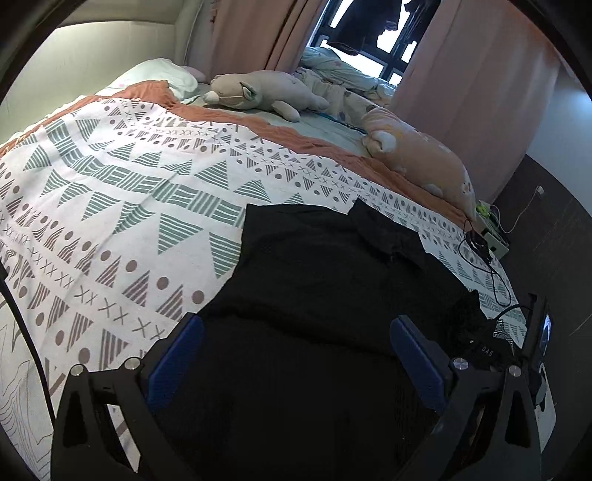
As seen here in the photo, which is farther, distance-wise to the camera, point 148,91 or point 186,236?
point 148,91

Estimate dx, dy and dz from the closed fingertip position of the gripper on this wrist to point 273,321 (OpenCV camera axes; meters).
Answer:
(-0.020, 0.038, 0.094)

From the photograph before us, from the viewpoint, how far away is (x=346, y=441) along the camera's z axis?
153 mm

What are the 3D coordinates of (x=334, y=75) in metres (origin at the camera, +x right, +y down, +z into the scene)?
(0.259, -1.102, 1.105)

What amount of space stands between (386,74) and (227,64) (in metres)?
1.53

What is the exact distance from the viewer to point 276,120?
30.98 inches

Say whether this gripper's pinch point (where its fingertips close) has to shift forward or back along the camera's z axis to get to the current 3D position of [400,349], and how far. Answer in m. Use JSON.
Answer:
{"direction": "back", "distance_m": 0.037}

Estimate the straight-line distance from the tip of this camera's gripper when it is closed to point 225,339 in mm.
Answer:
101

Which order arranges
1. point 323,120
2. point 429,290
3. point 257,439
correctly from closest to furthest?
point 257,439
point 429,290
point 323,120

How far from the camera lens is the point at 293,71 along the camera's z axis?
3.290 feet

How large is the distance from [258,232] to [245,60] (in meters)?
1.26

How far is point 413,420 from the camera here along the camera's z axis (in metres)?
0.18

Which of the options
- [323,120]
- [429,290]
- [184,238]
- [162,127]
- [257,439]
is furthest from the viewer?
[323,120]

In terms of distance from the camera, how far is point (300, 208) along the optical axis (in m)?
0.38

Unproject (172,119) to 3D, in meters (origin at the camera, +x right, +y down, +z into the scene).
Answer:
(-0.317, -0.344, 0.464)

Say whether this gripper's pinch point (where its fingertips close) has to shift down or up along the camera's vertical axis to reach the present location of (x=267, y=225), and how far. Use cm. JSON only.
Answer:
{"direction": "up", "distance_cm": 6.9}

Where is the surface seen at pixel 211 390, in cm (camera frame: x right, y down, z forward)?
(-6.8, 11.8, 15.6)

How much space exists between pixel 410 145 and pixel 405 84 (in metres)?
0.60

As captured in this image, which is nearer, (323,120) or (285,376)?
(285,376)

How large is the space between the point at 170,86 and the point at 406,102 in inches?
48.00

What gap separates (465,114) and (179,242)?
164.7 centimetres

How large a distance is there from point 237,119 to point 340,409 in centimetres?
76.9

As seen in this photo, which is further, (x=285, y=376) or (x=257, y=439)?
(x=285, y=376)

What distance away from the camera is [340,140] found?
849 millimetres

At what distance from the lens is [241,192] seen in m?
0.38

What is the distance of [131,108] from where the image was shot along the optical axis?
404mm

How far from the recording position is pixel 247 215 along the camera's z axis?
1.078ft
